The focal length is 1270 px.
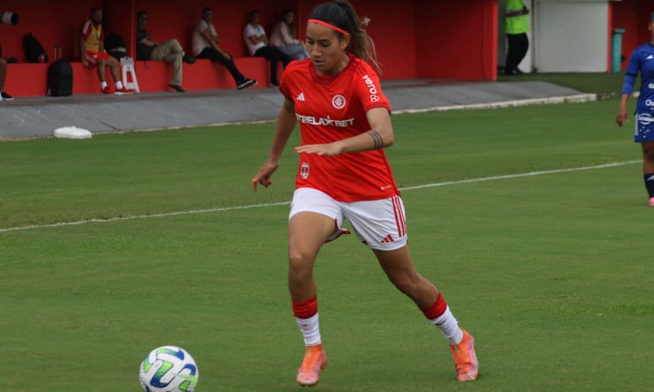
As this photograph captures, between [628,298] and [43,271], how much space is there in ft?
14.6

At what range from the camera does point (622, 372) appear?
6.69 m

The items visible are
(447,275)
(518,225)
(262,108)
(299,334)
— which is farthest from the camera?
(262,108)

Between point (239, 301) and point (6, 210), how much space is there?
565 centimetres

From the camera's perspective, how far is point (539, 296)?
29.3 ft

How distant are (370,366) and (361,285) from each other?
256cm

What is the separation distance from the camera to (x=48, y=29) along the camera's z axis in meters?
28.8

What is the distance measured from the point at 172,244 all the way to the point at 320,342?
514 cm

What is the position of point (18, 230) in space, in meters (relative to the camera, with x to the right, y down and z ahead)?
(-2.95, 0.33, 12.12)

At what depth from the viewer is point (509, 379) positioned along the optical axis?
6.57 metres

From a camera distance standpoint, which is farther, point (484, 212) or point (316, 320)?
point (484, 212)

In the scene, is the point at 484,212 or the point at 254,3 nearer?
the point at 484,212

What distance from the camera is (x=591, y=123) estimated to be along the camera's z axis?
26391mm

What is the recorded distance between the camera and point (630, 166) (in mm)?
18312

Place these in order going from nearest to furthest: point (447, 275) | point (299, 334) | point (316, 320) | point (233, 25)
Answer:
point (316, 320) < point (299, 334) < point (447, 275) < point (233, 25)

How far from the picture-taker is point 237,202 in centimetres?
1443

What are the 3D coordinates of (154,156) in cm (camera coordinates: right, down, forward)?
(-267, -61, 1959)

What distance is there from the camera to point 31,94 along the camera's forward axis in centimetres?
2727

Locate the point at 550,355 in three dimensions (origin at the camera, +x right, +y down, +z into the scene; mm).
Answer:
(1250, 895, 7098)

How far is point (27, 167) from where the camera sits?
58.4 ft

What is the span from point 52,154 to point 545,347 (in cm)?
1353

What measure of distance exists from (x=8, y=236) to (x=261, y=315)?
14.2 ft
